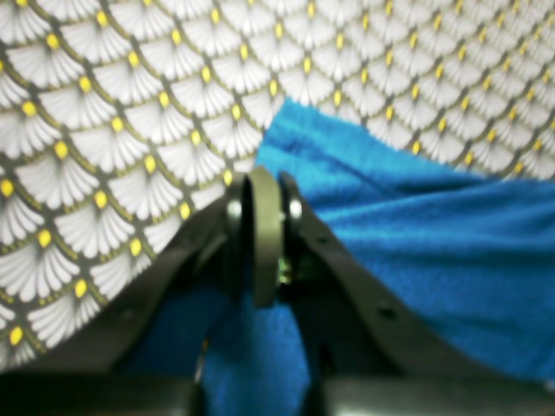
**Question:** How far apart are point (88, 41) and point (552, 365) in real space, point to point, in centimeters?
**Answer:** 31.4 centimeters.

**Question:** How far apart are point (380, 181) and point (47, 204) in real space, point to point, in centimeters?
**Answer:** 16.6 centimeters.

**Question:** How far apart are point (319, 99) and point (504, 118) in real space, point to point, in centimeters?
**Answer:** 13.5 centimeters.

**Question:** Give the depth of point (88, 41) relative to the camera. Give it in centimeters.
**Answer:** 15.6 centimeters.

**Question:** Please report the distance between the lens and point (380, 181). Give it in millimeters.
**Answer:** 179 millimeters.

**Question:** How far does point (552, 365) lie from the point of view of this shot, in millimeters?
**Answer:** 190 millimeters.

